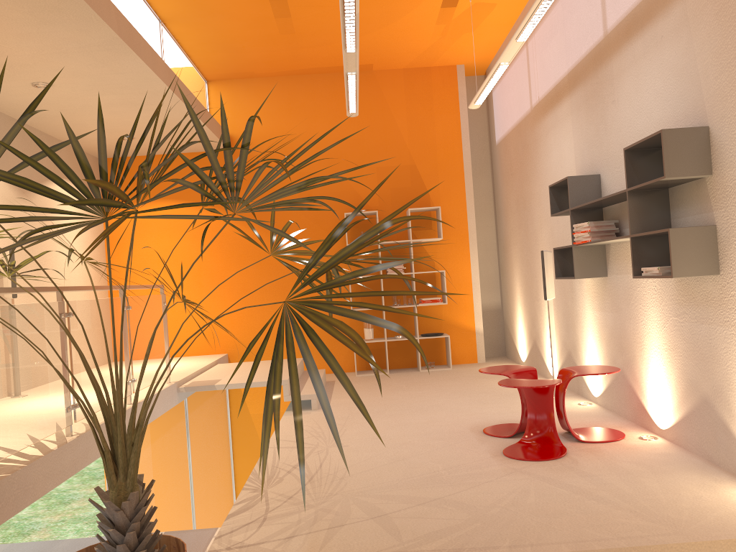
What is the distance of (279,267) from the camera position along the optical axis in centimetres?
816

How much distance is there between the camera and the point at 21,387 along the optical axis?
3.26 metres

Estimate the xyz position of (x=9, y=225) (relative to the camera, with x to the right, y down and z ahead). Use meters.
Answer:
(-3.32, -0.47, 5.91)

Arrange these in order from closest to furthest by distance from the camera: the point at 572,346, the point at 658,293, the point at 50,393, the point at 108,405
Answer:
the point at 108,405 → the point at 50,393 → the point at 658,293 → the point at 572,346

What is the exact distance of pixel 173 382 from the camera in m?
5.87

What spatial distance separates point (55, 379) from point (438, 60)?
6.10 m

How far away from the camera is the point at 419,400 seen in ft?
19.6

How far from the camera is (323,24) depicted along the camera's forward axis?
663 centimetres

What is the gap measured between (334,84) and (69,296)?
4.09 meters

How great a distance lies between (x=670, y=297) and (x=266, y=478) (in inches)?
107

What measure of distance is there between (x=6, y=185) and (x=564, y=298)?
17.3 feet

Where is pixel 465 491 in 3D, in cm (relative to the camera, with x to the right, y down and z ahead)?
(52, 115, 338)

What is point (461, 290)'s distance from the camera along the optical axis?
26.9 ft

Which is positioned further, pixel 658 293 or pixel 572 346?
pixel 572 346

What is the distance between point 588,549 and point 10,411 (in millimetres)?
2752

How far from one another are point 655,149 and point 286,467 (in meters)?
3.02

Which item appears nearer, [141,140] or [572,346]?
[141,140]

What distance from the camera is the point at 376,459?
4110 mm

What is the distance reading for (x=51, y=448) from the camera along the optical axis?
3543mm

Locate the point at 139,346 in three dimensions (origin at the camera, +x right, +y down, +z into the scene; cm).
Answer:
(-180, 55, 504)

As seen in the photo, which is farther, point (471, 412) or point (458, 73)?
point (458, 73)

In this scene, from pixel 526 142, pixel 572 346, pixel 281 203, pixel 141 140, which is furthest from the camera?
pixel 526 142

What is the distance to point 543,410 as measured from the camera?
4183 millimetres
